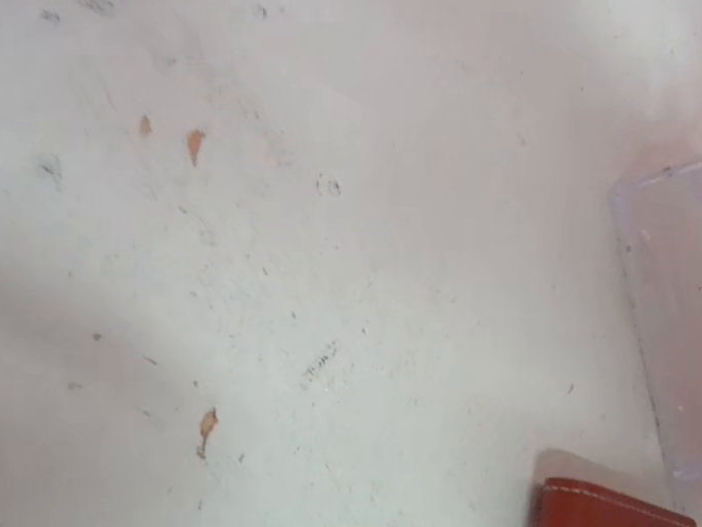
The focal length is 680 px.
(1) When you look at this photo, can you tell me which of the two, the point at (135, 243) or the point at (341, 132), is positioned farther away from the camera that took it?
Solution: the point at (341, 132)
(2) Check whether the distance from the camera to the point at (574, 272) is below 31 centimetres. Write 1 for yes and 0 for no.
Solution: 1
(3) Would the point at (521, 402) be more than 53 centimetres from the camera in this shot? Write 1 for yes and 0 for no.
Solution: 0
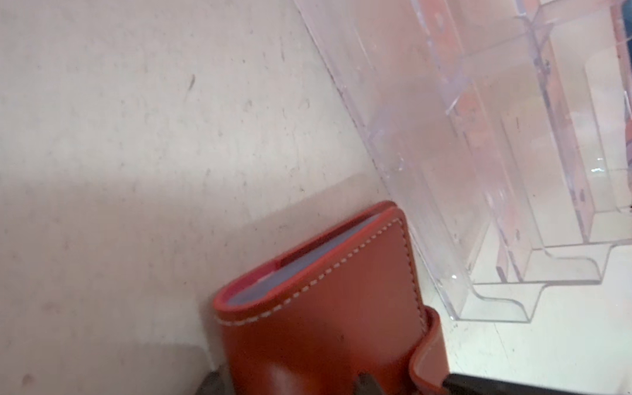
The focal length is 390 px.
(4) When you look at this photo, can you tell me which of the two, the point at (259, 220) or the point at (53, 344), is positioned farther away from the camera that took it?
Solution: the point at (259, 220)
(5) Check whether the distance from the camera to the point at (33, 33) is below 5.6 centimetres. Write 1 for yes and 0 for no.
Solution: 0
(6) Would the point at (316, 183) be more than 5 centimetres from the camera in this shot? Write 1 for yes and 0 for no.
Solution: 1
